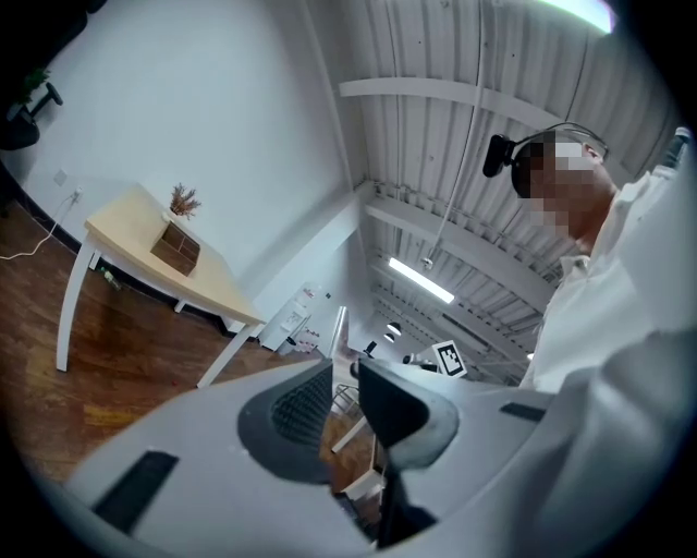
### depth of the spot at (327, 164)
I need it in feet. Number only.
5.4

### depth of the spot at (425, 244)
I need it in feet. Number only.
7.7

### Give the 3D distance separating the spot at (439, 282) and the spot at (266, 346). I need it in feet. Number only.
9.9

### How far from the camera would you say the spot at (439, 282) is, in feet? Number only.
9.0

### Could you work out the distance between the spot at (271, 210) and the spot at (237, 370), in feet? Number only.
5.2

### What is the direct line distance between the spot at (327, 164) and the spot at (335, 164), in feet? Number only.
0.4

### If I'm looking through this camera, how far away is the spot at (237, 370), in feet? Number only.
4.2

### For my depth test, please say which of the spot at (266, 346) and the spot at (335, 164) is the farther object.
spot at (266, 346)

